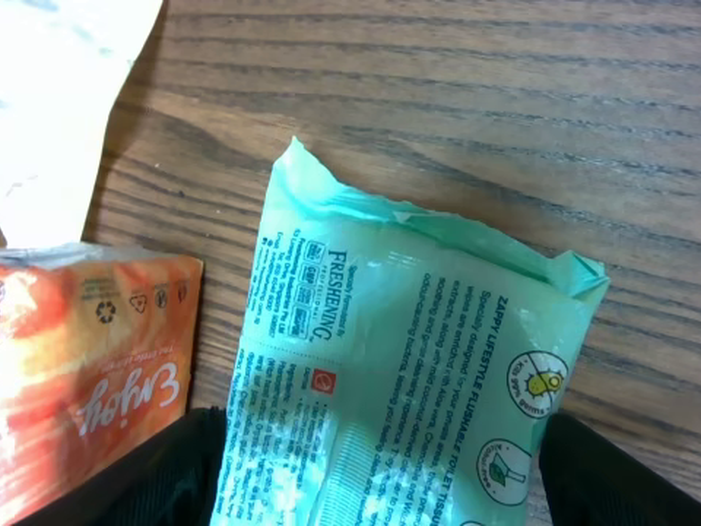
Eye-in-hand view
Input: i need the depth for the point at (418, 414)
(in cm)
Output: Close to 9.7 centimetres.
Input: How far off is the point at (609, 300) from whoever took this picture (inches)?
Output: It's roughly 4.2 inches from the lens.
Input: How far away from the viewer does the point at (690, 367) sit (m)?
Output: Estimated at 0.102 metres.
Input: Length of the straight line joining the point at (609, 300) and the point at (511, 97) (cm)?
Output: Around 5.3 centimetres.
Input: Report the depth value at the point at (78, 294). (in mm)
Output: About 95 millimetres from the camera.
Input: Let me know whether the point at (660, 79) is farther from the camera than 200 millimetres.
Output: no
